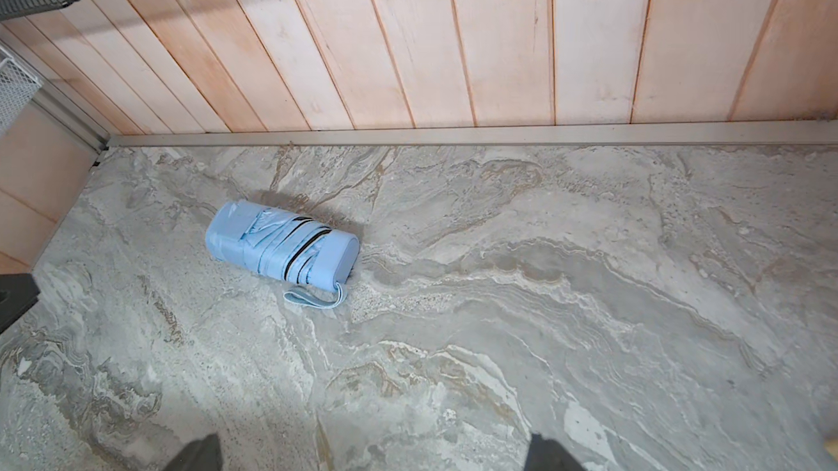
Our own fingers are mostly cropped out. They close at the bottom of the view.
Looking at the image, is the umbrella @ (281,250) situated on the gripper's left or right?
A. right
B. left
B. left
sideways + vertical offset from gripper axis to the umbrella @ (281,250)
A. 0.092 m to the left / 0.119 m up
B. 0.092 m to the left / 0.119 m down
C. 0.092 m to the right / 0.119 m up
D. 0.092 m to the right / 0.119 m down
B. 0.092 m to the left / 0.119 m down
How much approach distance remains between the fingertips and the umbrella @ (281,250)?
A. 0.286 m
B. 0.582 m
A. 0.286 m
